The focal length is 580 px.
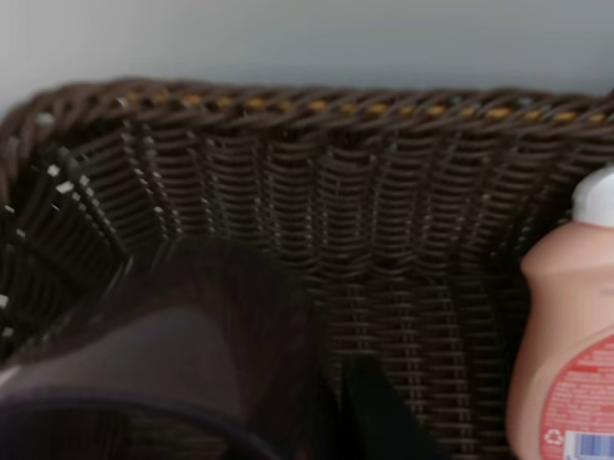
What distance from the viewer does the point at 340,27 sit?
0.303 metres

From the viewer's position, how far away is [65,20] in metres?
0.283

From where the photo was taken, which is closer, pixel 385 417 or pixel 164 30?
pixel 385 417

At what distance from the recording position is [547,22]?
0.319 m

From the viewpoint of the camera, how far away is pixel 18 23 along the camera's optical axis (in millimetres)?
279

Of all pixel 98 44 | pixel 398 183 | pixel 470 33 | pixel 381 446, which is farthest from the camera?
pixel 470 33

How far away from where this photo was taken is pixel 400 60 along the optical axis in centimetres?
30.1

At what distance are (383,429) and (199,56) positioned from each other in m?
0.239

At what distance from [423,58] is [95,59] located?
16.2cm

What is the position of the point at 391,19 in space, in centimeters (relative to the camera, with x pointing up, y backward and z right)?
(11.2, -30.9, 4.2)

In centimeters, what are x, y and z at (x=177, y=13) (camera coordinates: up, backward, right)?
(10.9, -29.3, -6.7)

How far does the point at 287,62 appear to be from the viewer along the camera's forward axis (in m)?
0.293

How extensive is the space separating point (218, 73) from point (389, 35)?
92mm

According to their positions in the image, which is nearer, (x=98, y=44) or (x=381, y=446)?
(x=381, y=446)

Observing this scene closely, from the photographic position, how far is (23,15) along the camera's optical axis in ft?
0.921

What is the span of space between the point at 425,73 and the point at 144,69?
5.51 inches

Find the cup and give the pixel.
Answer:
(144, 383)

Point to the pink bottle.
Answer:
(566, 355)

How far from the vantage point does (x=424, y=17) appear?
0.311m
